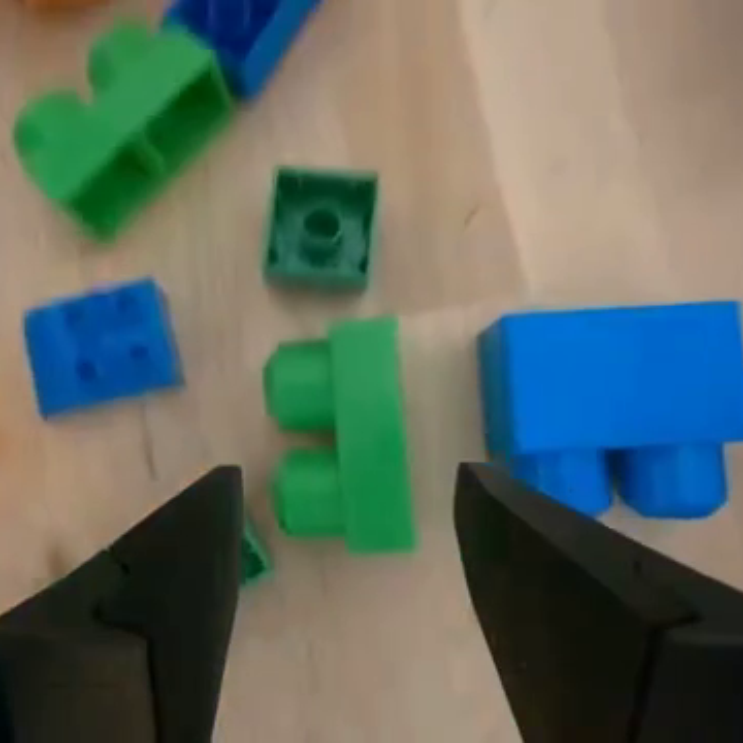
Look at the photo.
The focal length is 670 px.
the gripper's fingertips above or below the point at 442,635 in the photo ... Above.
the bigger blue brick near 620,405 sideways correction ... Right: 3 in.
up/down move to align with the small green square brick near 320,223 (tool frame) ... Up: 1 in.
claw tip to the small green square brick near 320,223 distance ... 4 in.
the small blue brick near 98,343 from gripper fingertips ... 4 in.
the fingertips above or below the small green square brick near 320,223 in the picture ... Below.
